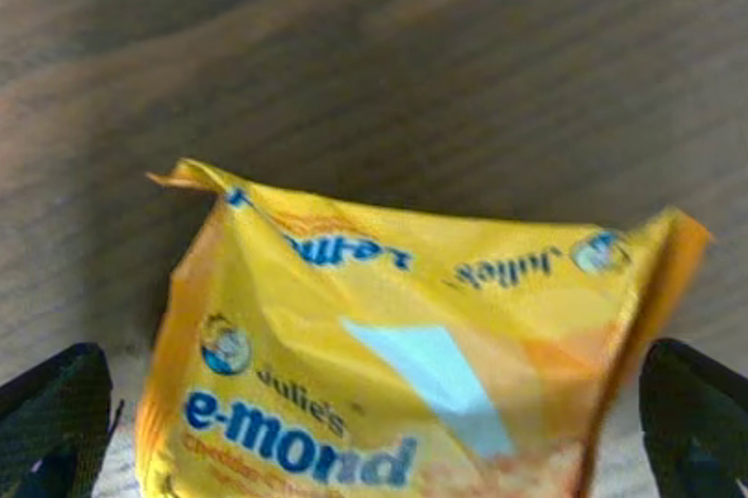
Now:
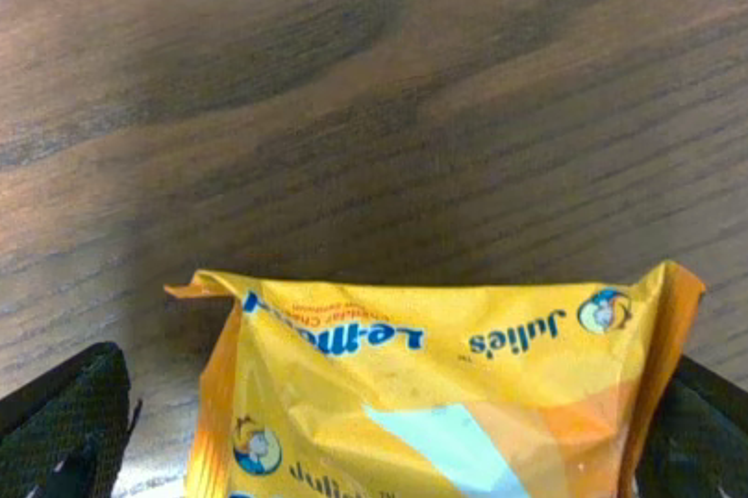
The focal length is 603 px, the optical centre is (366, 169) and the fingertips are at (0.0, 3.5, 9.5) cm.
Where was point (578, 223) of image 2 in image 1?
[538, 131]
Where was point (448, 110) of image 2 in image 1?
[394, 22]
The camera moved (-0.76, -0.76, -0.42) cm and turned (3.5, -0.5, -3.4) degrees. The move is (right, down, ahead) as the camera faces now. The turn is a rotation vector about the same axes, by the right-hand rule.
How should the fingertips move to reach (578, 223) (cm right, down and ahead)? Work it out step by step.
Same point in image 1: (538, 131)
Lens distortion: small
Corrected for the turn = (538, 131) rotated by (-3.5, 0.5, 3.4) degrees = (544, 178)
Disparity in y = 178 − 223 = -45 px
Pixels from centre = 178 − 169 = 9 px
Depth = (focal length × move down − pixels from centre × move ahead) / disparity = (603 × (-0.76) − 9 × (-0.42)) / (-45) = (-458.28 − (-3.78)) / (-45) = -454.5 / (-45) = 10.1 cm
Right of the camera = (x − centre x) × depth / focal length = (578 − 366) × 10.1 / 603 = 3.6 cm
Down from the camera = (y − centre y) × depth / focal length = (223 − 169) × 10.1 / 603 = 0.9 cm
From the fingertips = (right, down, depth) − fingertips = (3.6, 0.9, 10.1) − (0.0, 3.5, 9.5) = (3.6, -2.6, 0.6) cm
Between the fingers? no
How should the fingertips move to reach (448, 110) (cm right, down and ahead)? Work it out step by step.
Same point in image 1: (394, 22)
Lens distortion: small
Corrected for the turn = (394, 22) rotated by (-3.5, 0.5, 3.4) degrees = (406, 62)
Disparity in y = 62 − 110 = -48 px
Pixels from centre = 62 − 169 = -107 px
Depth = (focal length × move down − pixels from centre × move ahead) / disparity = (603 × (-0.76) − (-107) × (-0.42)) / (-48) = (-458.28 − 44.94) / (-48) = -503.22 / (-48) = 10.5 cm
Right of the camera = (x − centre x) × depth / focal length = (448 − 366) × 10.5 / 603 = 1.4 cm
Down from the camera = (y − centre y) × depth / focal length = (110 − 169) × 10.5 / 603 = -1.0 cm
From the fingertips = (right, down, depth) − fingertips = (1.4, -1.0, 10.5) − (0.0, 3.5, 9.5) = (1.4, -4.5, 1.0) cm
Between the fingers? no
